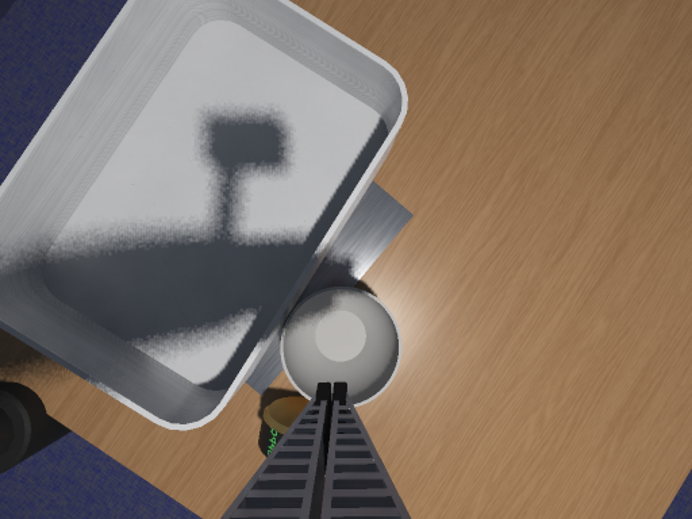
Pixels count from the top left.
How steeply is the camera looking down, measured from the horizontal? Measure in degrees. 87 degrees
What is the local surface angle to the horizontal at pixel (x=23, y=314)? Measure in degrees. 90 degrees
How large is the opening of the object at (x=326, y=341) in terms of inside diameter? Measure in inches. 4.2 inches
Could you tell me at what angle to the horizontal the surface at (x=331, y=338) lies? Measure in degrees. 0 degrees
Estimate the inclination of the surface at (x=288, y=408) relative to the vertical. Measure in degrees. 0 degrees
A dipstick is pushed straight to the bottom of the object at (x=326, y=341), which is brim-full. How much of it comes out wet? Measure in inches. 2.1 inches
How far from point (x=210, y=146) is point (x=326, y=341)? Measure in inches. 9.9 inches
